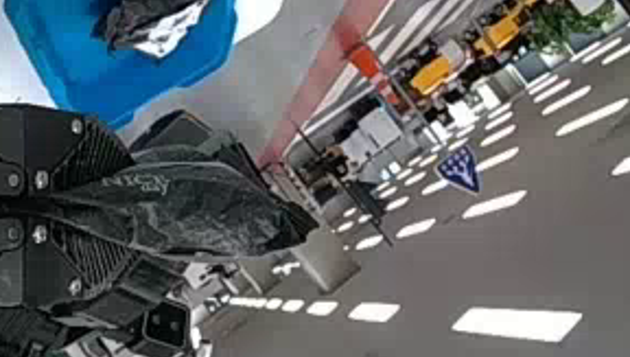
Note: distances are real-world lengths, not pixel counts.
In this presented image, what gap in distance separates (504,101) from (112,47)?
10818 mm

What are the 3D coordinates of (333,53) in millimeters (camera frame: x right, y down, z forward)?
(177, -1265, 4919)

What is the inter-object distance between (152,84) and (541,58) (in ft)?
37.220

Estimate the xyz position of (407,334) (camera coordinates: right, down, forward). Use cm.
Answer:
(85.1, 143.8, 435.2)

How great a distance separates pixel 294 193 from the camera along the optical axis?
8736mm

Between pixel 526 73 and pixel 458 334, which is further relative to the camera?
pixel 526 73

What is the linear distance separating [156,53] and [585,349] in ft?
10.555

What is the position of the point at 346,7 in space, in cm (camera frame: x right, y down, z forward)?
(24.4, -136.2, 389.0)

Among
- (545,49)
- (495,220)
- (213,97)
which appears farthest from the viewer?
(545,49)

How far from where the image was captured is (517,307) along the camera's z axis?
3.724 m

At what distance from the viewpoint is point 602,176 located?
4.882 meters

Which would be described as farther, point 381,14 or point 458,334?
point 381,14

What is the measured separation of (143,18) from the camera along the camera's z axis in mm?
480

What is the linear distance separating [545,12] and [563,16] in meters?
0.343

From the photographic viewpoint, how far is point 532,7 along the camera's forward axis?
1024.9 centimetres

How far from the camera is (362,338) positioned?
4.774 m

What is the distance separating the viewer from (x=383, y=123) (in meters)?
9.509

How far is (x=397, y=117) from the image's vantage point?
31.107 ft

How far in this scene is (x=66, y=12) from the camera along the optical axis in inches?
18.85

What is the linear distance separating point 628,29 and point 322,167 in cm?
638.7

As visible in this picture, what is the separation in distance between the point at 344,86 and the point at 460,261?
323.7 cm

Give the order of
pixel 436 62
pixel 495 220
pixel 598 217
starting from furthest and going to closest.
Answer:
pixel 436 62 > pixel 495 220 > pixel 598 217

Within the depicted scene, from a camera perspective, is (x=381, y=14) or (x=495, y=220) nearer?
(x=381, y=14)
